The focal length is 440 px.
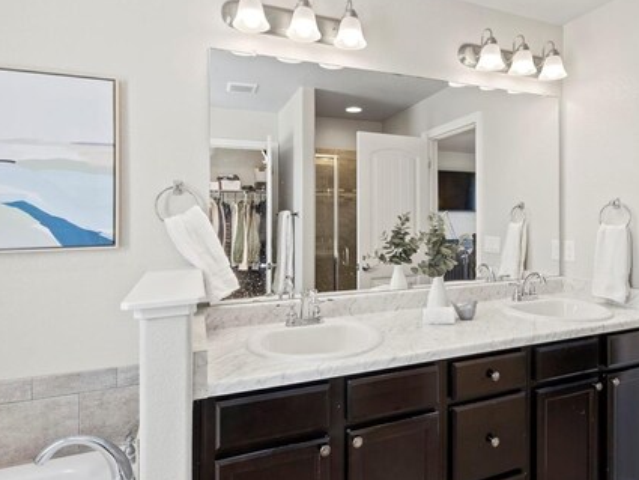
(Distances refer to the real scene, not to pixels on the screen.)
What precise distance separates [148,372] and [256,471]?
17.8 inches

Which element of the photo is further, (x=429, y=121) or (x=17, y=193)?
(x=429, y=121)

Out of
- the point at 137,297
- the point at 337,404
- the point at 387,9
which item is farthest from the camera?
the point at 387,9

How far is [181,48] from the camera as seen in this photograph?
182 cm

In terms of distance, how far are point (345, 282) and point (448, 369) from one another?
0.69 meters

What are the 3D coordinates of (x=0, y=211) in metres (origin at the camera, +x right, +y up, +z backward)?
(-1.07, 0.10, -1.64)

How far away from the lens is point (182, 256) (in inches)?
71.4

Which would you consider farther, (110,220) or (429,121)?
(429,121)

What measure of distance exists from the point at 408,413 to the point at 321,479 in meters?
0.35

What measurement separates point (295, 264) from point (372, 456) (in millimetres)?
880

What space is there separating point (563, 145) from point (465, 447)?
1786 mm

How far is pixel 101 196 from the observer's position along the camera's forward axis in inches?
68.0

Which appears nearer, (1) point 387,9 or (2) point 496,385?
(2) point 496,385

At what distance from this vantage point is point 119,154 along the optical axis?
1.75m

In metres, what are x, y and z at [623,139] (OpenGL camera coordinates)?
(1.53, 0.51, -2.06)

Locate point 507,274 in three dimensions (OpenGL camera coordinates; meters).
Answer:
(1.06, -0.19, -2.37)

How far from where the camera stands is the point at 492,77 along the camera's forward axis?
2297 mm

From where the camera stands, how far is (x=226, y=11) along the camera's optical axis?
184cm

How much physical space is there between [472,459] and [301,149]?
144cm

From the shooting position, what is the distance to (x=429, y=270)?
6.42ft

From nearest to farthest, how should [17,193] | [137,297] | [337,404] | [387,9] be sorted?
[137,297] → [337,404] → [17,193] → [387,9]

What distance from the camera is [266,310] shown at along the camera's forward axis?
6.34 ft

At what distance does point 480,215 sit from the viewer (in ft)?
7.66
